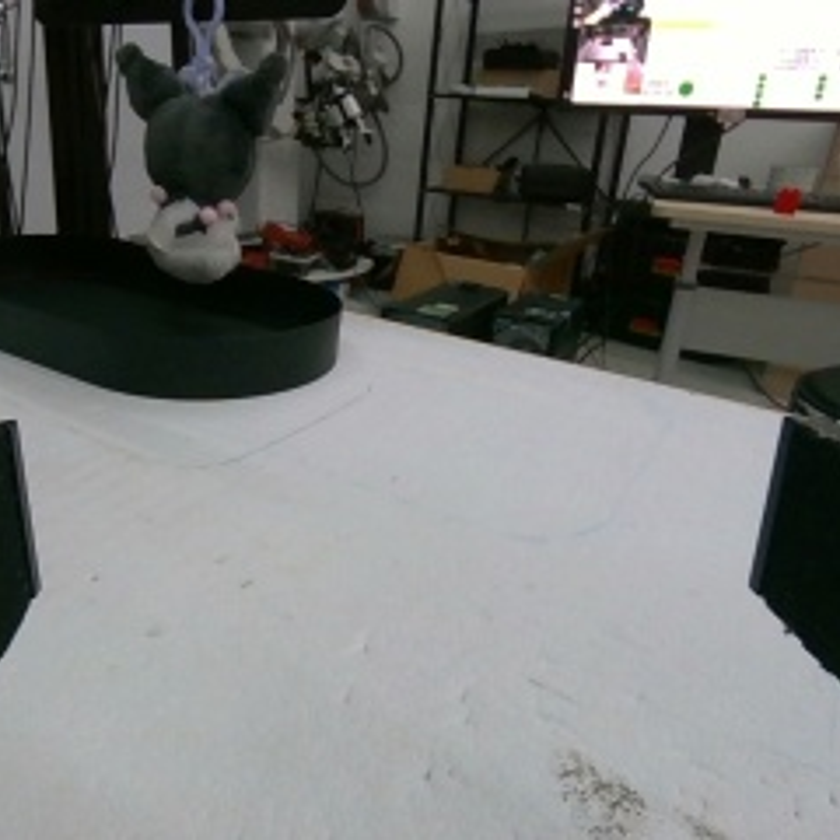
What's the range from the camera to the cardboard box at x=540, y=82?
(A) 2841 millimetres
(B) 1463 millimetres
(A) 2841 millimetres
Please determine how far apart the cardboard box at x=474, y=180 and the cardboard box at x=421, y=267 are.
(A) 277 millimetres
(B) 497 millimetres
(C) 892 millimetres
(B) 497 millimetres
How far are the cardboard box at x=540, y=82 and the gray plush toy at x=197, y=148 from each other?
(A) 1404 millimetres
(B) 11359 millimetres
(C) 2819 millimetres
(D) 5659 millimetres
(C) 2819 millimetres
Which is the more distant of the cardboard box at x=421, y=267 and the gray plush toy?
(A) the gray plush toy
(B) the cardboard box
(B) the cardboard box
